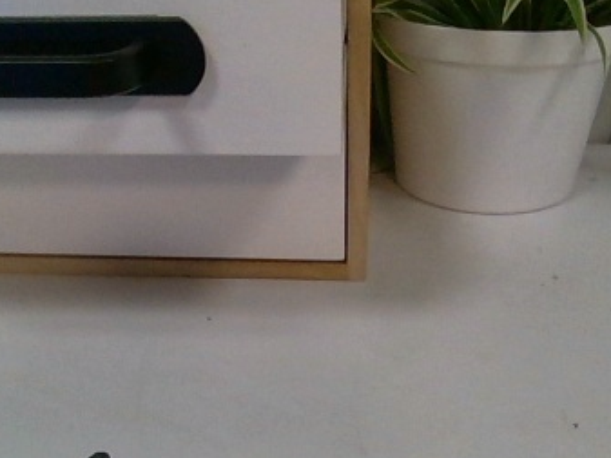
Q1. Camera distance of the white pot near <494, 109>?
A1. about 47.7cm

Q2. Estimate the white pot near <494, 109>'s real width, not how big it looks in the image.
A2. about 14.0cm

